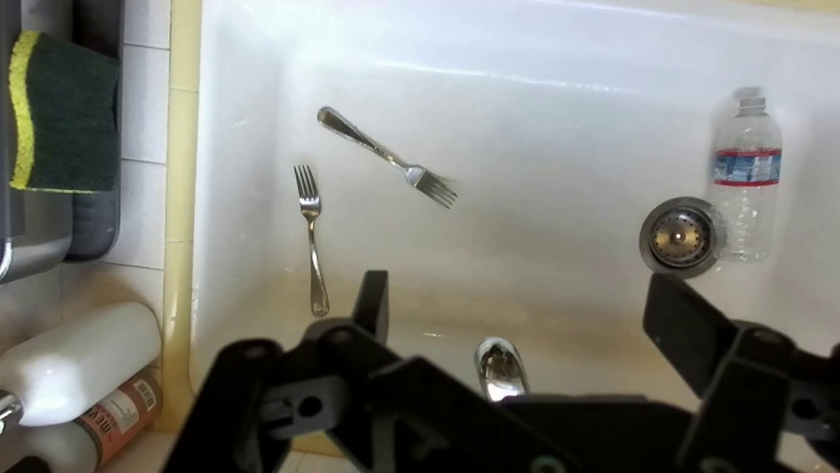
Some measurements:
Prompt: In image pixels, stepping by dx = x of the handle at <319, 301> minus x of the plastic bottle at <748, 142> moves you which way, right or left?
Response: Left.

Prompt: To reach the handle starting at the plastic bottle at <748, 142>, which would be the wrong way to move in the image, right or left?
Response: Right.

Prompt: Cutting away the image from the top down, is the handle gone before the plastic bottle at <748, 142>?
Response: No.

